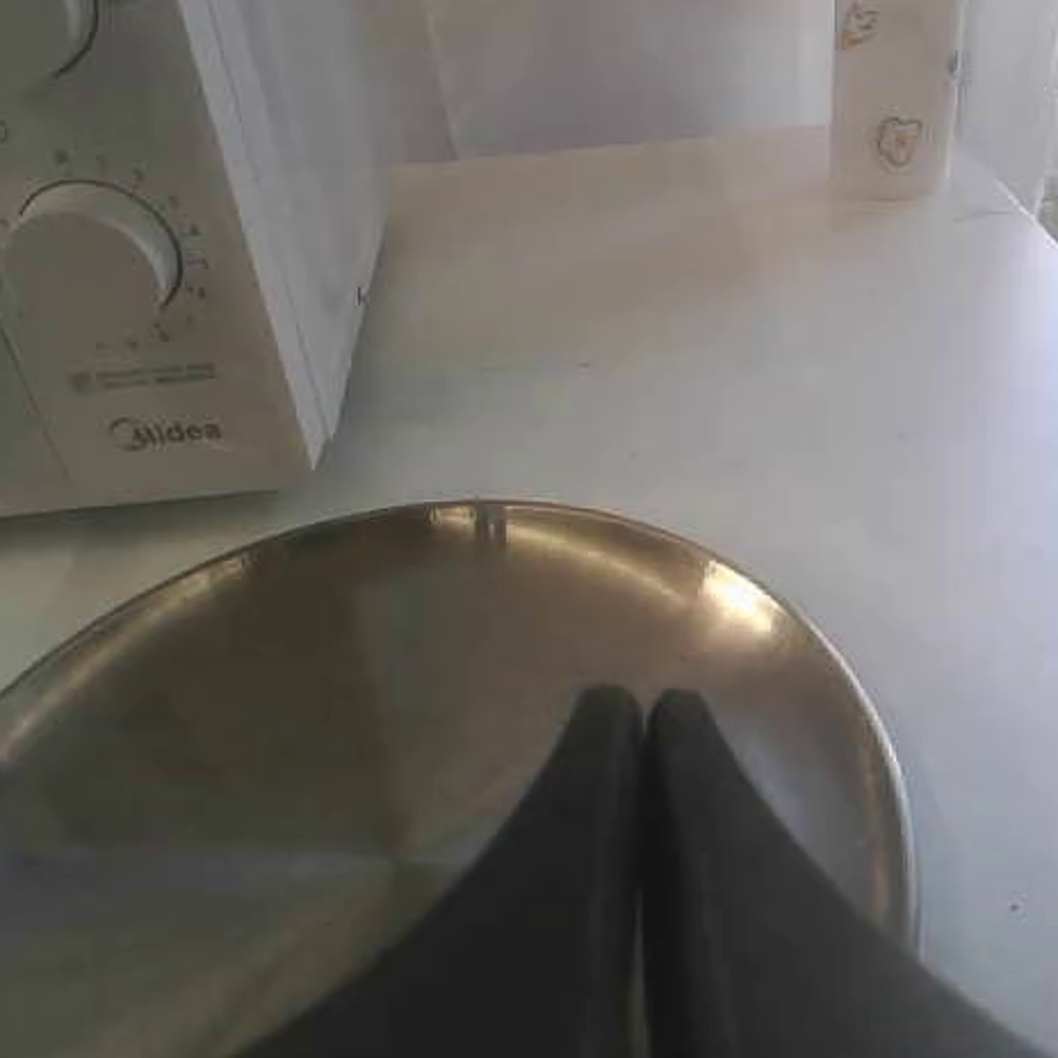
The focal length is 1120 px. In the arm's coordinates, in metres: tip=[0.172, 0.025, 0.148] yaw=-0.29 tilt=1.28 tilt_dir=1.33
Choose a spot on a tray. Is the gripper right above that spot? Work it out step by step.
Tray: at (167, 753)
Going straight down, the gripper lands: below the picture
Offset right in the picture ≈ -0.145 m
Offset up in the picture ≈ 0.125 m
Picture right, in the arm's axes = (cos(yaw), sin(yaw)) = (cos(-0.29), sin(-0.29)) = (0.958, -0.286)
Picture up, in the arm's axes = (-sin(yaw), cos(yaw)) = (0.286, 0.958)
Move = offset right × picture right + offset up × picture up = -0.145 × (0.958, -0.286) + 0.125 × (0.286, 0.958) = (-0.103, 0.161) m
Target = tip + move = (0.172, 0.025) + (-0.103, 0.161) = (0.069, 0.186) m
Distance to move = √((-0.103)² + 0.161²) = 0.191 m
Lined up (within 0.02 m)? 0.191 ≥ 0.02, so no
